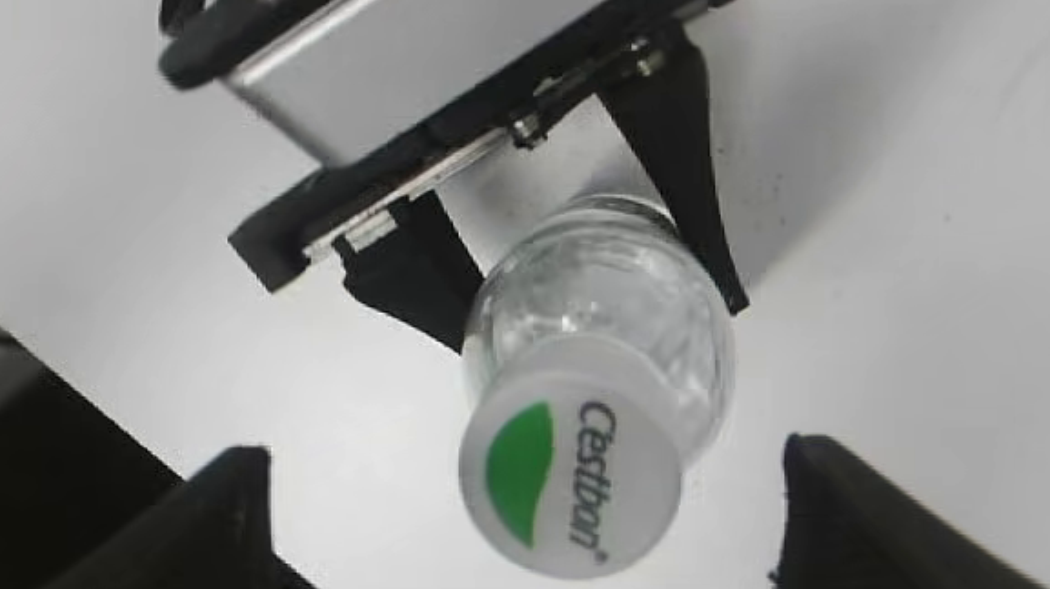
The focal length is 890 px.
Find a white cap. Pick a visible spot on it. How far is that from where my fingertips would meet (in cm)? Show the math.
Where the fingertips would meet: pixel (529, 512), depth ≈ 12.1 cm
White cap: pixel (572, 473), depth ≈ 11.8 cm
Forward = object depth − fingertip depth = 11.8 − 12.1 = -0.3 cm
Right of the fingertips ≈ 0.6 cm
Down from the fingertips ≈ -0.6 cm
Total distance = √(forward² + right² + down²) = √((-0.3)² + 0.6² + (-0.6)²) = 0.9 cm
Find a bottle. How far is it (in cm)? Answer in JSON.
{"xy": [599, 351], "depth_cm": 12.7}
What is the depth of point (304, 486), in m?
0.330
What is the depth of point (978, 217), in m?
0.268
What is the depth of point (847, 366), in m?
0.285
